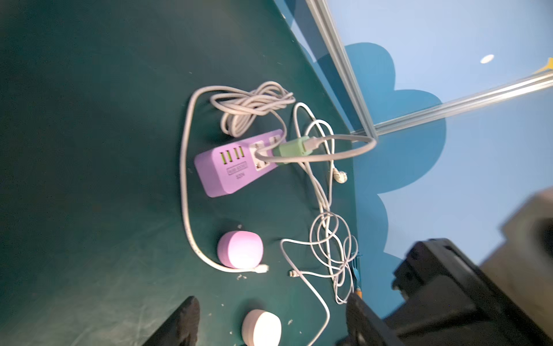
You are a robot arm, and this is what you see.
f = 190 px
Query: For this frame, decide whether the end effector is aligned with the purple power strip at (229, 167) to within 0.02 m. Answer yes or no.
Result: no
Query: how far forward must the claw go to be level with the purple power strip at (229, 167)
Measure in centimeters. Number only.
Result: 13
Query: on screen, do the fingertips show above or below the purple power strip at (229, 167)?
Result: below
